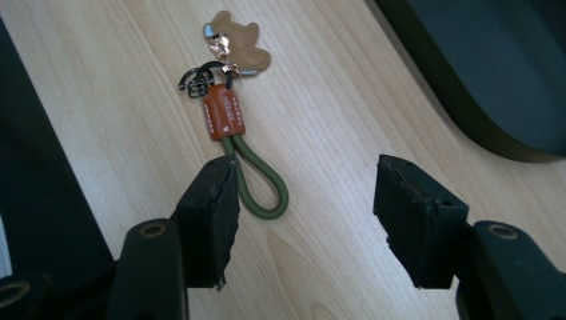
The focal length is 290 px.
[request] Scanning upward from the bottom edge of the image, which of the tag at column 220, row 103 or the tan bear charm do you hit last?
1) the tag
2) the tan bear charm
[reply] 2) the tan bear charm
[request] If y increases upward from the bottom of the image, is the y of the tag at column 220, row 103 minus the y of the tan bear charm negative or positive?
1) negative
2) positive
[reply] 1) negative
